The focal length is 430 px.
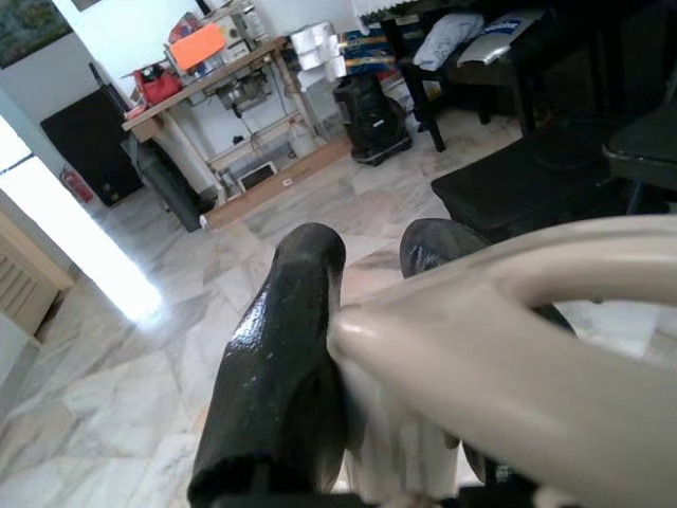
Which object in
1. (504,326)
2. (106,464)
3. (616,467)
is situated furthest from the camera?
(106,464)

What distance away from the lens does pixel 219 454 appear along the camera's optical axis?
0.259ft

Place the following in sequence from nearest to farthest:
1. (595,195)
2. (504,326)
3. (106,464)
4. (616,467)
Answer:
(616,467), (504,326), (595,195), (106,464)

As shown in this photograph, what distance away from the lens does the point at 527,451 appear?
74 millimetres

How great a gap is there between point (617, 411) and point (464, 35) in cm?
168.6

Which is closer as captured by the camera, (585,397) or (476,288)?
(585,397)

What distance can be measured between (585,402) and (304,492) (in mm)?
52

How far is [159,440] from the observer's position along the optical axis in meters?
1.287

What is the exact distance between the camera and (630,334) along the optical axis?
0.929m

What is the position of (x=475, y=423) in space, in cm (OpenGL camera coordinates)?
(2.6, -3.3, -8.0)

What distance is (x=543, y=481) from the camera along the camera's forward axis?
0.241ft

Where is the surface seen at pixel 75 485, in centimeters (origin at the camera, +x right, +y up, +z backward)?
(-80.0, -72.0, -129.2)

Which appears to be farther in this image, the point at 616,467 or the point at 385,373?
the point at 385,373

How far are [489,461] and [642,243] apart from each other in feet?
0.244

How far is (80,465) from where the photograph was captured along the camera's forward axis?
135.2 cm

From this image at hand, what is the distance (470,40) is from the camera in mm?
1517

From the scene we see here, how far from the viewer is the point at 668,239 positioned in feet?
0.376

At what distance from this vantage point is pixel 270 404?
8.6cm

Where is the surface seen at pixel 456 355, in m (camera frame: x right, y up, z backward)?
(0.023, -0.021, -0.085)

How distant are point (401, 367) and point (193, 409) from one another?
1.419 meters

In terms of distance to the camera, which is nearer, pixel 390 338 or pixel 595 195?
pixel 390 338

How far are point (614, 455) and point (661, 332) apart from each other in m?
1.069

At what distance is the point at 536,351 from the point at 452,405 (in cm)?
1.9
